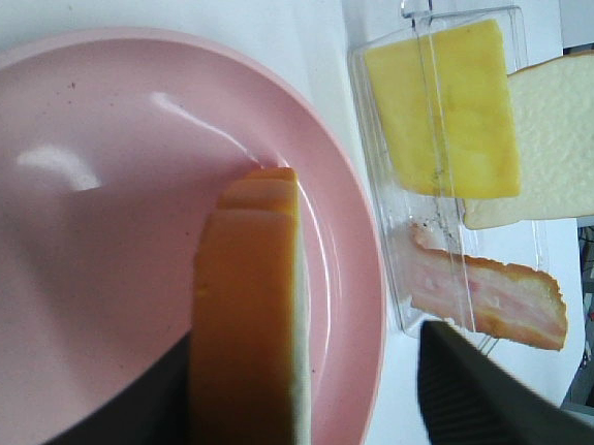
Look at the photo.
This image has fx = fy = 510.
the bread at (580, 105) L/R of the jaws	right
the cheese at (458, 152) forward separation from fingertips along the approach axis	5.7 inches
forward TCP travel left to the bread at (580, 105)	8.5 inches
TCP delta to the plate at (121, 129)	2.5 inches to the left, 1.6 inches up and 2.7 inches forward
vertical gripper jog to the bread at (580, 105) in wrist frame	1.1 inches up
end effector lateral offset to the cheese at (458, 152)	2.8 inches to the right
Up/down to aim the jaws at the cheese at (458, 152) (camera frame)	up
